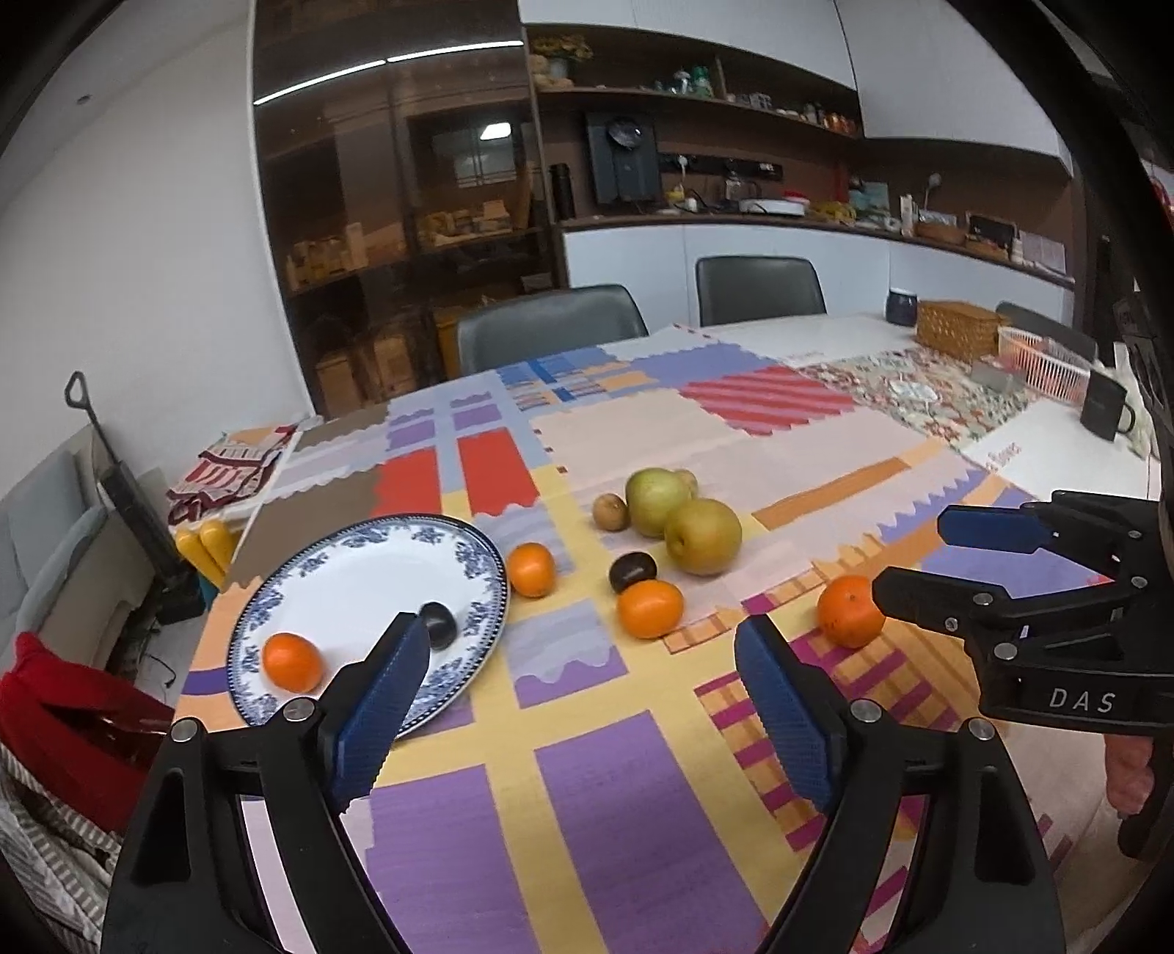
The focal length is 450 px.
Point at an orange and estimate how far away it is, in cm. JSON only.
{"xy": [650, 607], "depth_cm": 23.3}
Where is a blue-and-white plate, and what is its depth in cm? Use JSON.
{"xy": [348, 584], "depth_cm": 30.5}
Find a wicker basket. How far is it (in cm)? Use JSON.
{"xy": [952, 332], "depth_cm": 60.8}
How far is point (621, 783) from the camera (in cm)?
17.5
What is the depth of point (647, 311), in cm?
129.1
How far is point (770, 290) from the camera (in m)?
0.973
